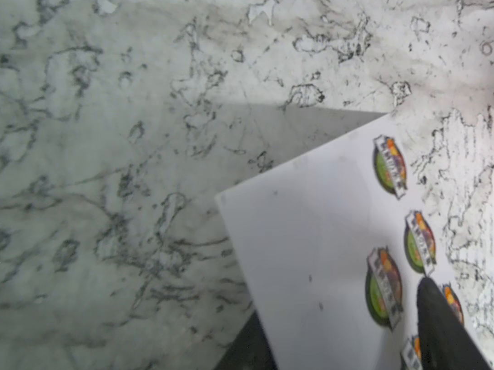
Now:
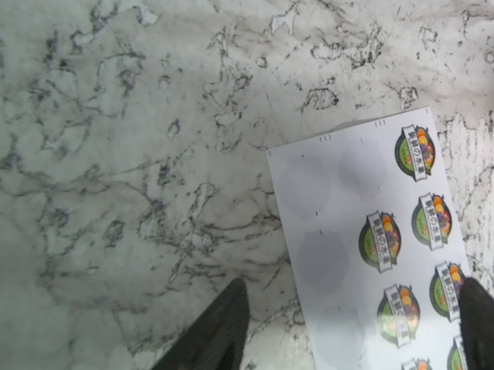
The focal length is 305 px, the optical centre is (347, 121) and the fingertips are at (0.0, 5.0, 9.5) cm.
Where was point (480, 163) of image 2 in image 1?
[479, 163]
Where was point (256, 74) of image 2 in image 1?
[232, 70]
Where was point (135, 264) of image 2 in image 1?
[92, 289]
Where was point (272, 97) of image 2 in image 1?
[250, 94]
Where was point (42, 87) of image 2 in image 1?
out of view
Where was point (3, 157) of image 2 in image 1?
out of view
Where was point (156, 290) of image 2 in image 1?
[117, 319]
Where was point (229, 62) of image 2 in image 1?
[201, 56]
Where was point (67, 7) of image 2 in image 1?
out of view
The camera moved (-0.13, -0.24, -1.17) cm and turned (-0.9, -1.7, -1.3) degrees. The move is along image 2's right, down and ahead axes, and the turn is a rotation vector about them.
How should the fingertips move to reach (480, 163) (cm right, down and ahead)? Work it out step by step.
Same point in image 1: (479, 163)
Lens distortion: small
With the camera's turn undone = (479, 163) rotated by (0.9, 1.7, 1.3) degrees = (489, 162)
Disparity in x = 489 - 480 = 9 px, too small to triangulate
Depth by eye ≈ 13.8 cm
Right of the camera = (x - centre x) * depth / focal length = (480 - 347) * 13.8 / 305 = 6.0 cm
Down from the camera = (y - centre y) * depth / focal length = (163 - 121) * 13.8 / 305 = 1.9 cm
Offset = (right, down, depth) - fingertips = (6.0, 1.9, 13.8) - (0.0, 5.0, 9.5) = (6.0, -3.1, 4.3) cm
Between the fingers? no
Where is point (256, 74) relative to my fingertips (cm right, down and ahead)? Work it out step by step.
Same point in image 1: (232, 70)
Lens distortion: small
With the camera's turn undone = (232, 70) rotated by (0.9, 1.7, 1.3) degrees = (243, 63)
Disparity in x = 243 - 256 = -13 px
Pixels from centre = 243 - 347 = -104 px
Depth = (focal length * move right - pixels from centre * move ahead) / disparity = (305 * (-0.13) - (-104) * (-1.17)) / (-13) = (-39.65 - 121.68) / (-13) = -161.33 / (-13) = 12.4 cm
Right of the camera = (x - centre x) * depth / focal length = (256 - 347) * 12.4 / 305 = -3.7 cm
Down from the camera = (y - centre y) * depth / focal length = (74 - 121) * 12.4 / 305 = -1.9 cm
Offset = (right, down, depth) - fingertips = (-3.7, -1.9, 12.4) - (0.0, 5.0, 9.5) = (-3.7, -6.9, 2.9) cm
Between the fingers? no
